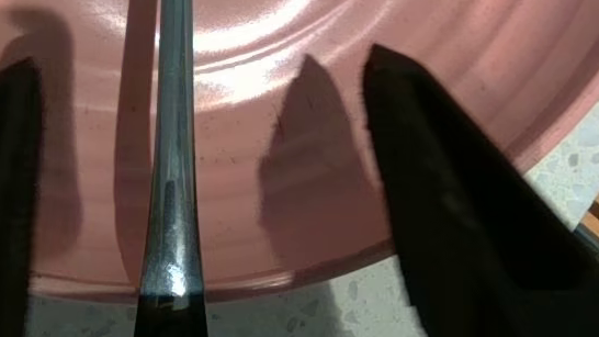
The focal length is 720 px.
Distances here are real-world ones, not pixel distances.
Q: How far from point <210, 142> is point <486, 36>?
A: 5.6 cm.
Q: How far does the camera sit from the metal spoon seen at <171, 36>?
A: 11.7 cm.
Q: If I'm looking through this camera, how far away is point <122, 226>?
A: 12.6 cm.
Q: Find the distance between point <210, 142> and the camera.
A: 13.4 cm.
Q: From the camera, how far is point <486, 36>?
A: 14.4 cm.
